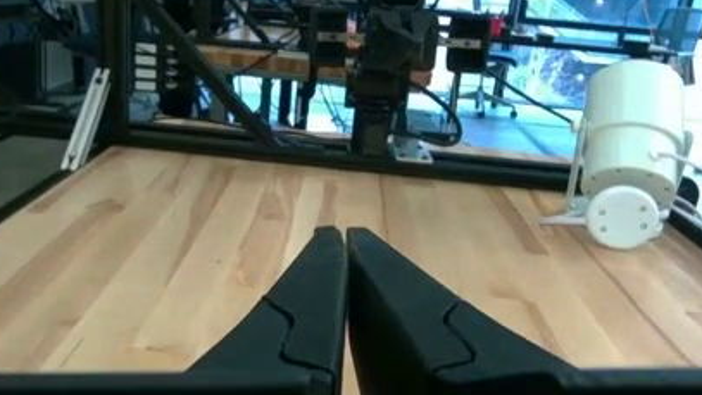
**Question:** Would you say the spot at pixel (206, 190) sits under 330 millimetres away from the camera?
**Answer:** No.

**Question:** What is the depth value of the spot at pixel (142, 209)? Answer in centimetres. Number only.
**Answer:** 57

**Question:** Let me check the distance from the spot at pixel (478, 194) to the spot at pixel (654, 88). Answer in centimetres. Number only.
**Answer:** 23

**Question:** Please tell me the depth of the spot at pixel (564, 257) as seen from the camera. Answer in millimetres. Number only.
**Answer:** 589

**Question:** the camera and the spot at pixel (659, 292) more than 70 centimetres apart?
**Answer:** No.

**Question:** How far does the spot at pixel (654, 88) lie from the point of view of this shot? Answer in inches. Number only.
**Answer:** 25

